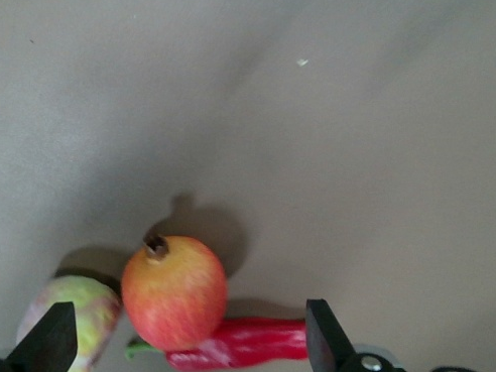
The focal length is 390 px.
Operator: Scanning the photo bottom row first and moving up, which gets encountered later, the red fruit @ [172, 284] or the pepper @ [245, 341]?
Robot: the red fruit
Operator: If this picture were rotated 90 degrees clockwise, which of the pepper @ [245, 341] or the red fruit @ [172, 284] would be further left?
Robot: the pepper
Operator: Relative to the red fruit @ [172, 284], is the camera's pointing error a leftward one?
Robot: no
